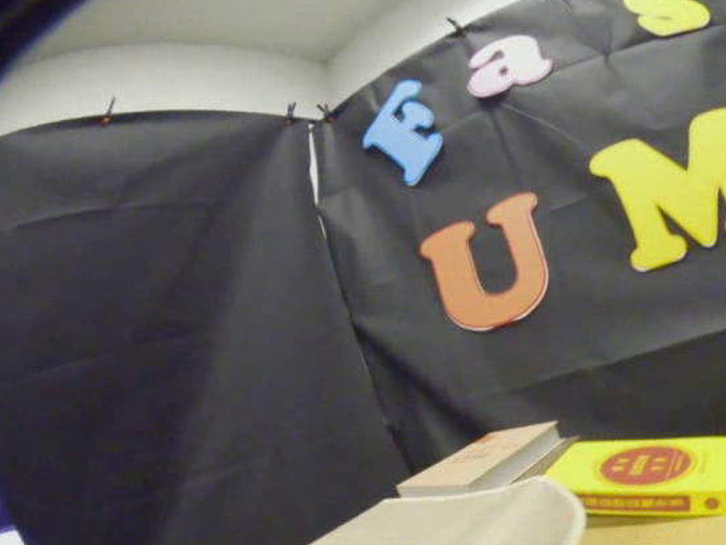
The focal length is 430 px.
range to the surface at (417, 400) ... 1.097m
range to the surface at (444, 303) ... 1.053m
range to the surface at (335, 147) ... 1.394m
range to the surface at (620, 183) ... 0.747m
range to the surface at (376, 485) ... 1.039m
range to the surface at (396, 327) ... 1.143m
